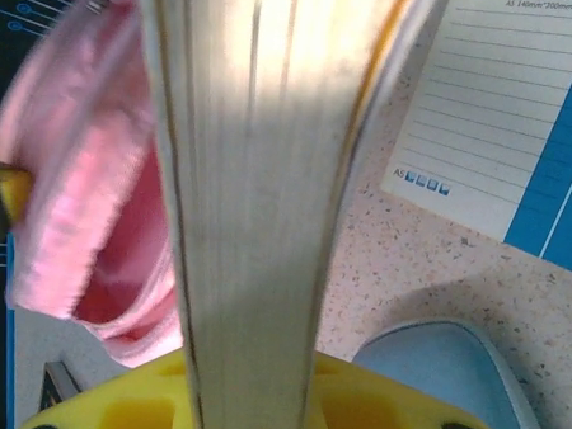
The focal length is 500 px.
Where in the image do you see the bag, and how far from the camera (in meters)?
(75, 194), 0.267 meters

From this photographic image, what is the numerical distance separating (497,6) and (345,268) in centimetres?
16.7

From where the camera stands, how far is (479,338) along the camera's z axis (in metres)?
0.231

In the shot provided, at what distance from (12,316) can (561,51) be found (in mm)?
820

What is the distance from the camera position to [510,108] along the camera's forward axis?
25.1 centimetres

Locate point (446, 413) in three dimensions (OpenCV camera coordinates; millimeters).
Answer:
(21, 26, 69)

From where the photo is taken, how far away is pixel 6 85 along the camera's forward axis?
0.722 meters

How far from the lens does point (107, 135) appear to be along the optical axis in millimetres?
263

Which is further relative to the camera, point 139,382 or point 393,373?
point 393,373

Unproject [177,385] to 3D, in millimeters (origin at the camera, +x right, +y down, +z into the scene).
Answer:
(-16, 25, 74)

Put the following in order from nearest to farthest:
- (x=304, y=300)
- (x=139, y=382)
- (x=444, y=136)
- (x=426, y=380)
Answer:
(x=304, y=300), (x=139, y=382), (x=426, y=380), (x=444, y=136)

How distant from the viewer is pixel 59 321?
0.620 metres

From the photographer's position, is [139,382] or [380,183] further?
[380,183]

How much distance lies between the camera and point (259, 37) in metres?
0.043

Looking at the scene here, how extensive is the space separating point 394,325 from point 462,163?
9.1 centimetres

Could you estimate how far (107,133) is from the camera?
0.863ft

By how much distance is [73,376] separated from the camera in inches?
22.66

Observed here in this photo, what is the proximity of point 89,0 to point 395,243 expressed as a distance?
0.233 m
